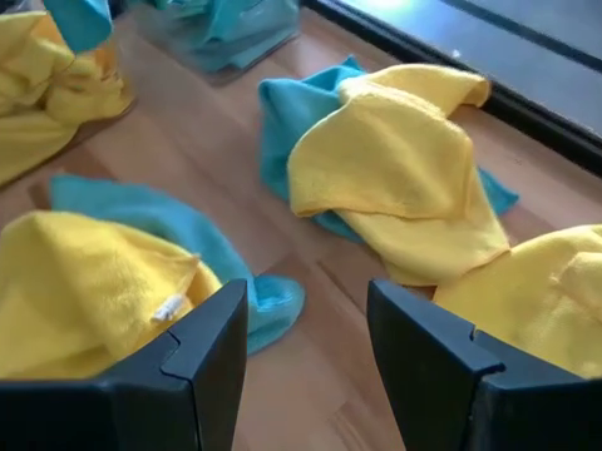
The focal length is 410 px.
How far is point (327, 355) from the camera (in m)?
0.30
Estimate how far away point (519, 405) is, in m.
0.05
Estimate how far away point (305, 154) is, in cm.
33.2
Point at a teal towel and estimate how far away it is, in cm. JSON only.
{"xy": [296, 100], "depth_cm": 35.8}
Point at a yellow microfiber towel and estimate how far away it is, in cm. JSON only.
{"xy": [383, 164], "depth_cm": 31.3}
